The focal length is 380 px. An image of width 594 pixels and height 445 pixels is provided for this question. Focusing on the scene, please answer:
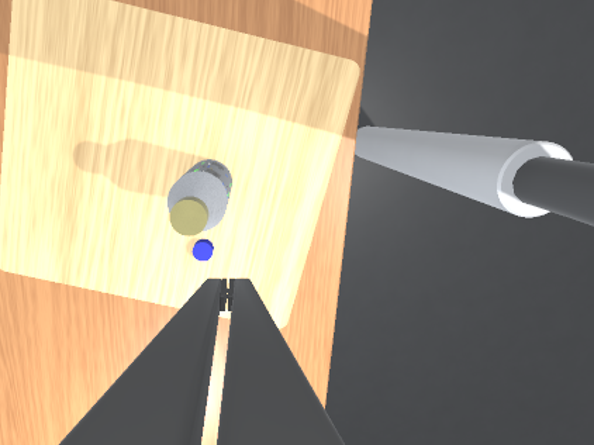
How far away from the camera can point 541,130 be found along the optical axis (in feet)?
3.856

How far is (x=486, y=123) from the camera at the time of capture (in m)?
1.149

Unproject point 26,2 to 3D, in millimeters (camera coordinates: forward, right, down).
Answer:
(373, -299, -243)

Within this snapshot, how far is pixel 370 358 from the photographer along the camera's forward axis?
132.0cm

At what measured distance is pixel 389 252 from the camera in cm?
122.2

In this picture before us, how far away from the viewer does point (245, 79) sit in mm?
428

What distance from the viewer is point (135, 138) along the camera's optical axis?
42.8 centimetres

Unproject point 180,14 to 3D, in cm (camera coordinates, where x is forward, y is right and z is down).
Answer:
(40.0, -13.0, -23.0)

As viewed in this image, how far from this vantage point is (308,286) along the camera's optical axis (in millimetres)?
509

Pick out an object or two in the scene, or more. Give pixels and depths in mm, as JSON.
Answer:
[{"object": "cap", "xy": [203, 249], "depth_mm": 461}, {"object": "bottle", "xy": [203, 190], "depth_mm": 317}]

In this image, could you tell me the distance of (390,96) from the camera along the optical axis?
1092mm
